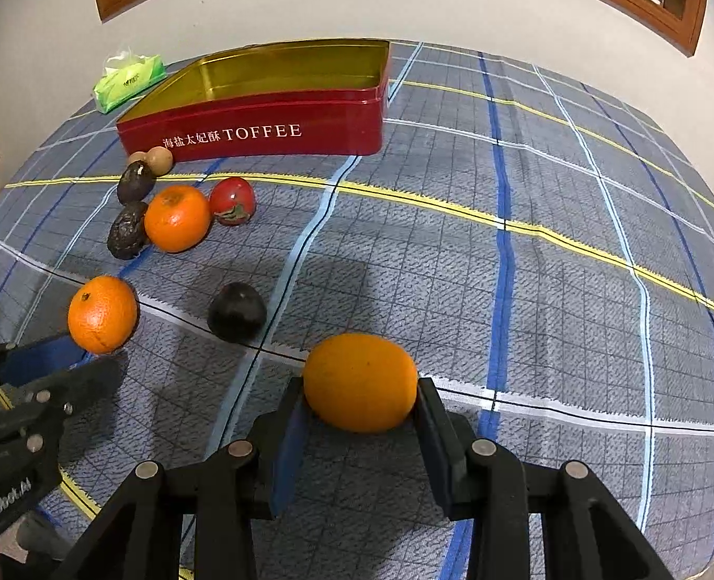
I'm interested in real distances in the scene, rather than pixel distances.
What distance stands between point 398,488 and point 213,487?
0.074 metres

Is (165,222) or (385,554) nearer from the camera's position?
(385,554)

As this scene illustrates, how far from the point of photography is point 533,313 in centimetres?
14.5

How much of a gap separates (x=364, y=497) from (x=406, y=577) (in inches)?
1.54

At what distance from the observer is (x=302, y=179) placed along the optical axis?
20.0 centimetres

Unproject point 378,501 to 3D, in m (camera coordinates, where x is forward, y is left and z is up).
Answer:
(0.103, -0.008, -0.080)

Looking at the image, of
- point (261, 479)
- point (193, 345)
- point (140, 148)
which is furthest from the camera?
point (140, 148)

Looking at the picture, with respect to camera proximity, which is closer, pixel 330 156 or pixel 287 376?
pixel 287 376

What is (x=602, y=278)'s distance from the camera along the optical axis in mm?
156

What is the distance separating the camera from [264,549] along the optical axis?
90mm

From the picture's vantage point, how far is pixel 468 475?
0.067 metres

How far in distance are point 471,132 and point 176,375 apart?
277 millimetres

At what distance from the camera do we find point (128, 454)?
10.7 centimetres

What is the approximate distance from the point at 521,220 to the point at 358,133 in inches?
4.81

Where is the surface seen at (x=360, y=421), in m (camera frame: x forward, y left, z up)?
(0.101, -0.001, -0.044)

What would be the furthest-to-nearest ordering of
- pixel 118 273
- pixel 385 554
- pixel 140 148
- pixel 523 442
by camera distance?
1. pixel 140 148
2. pixel 118 273
3. pixel 523 442
4. pixel 385 554

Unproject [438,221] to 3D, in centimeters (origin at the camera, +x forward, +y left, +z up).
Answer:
(17.8, -4.7, 4.0)

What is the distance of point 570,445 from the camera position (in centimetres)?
10.7

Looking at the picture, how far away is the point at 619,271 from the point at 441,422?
17.2 centimetres

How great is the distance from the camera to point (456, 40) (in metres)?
0.443

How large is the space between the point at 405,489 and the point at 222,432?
0.078 meters

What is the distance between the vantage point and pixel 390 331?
0.142 metres
